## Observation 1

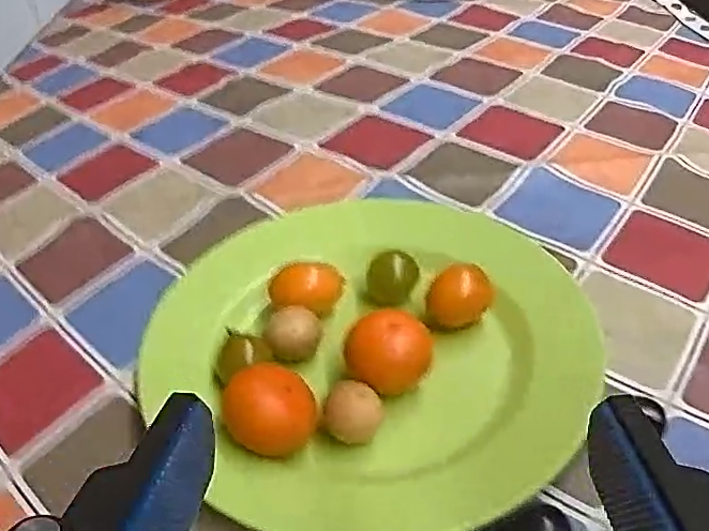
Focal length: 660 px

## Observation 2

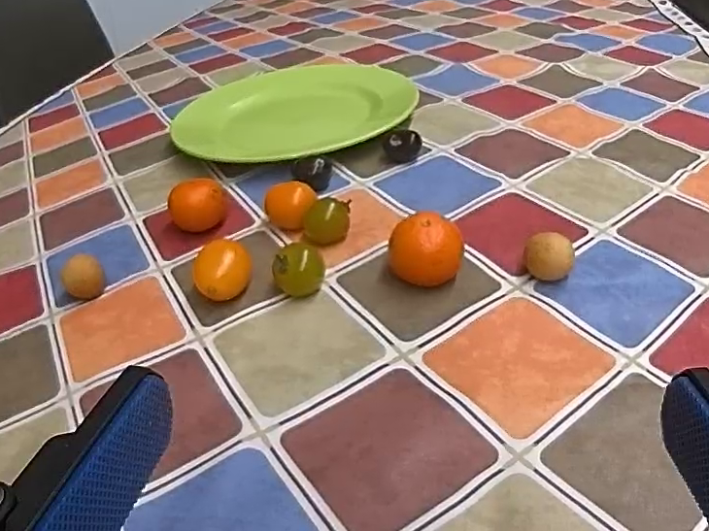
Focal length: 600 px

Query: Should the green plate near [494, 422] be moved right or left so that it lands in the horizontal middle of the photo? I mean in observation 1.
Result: Left
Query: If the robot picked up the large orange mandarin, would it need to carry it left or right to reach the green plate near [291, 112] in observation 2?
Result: Left
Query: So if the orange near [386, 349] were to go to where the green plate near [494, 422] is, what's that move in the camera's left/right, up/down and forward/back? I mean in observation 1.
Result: Right 4.6cm, down 3.2cm, back 0.1cm
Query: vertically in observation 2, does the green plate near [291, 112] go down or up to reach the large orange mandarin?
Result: Down
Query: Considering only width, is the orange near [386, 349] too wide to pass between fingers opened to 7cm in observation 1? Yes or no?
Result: No
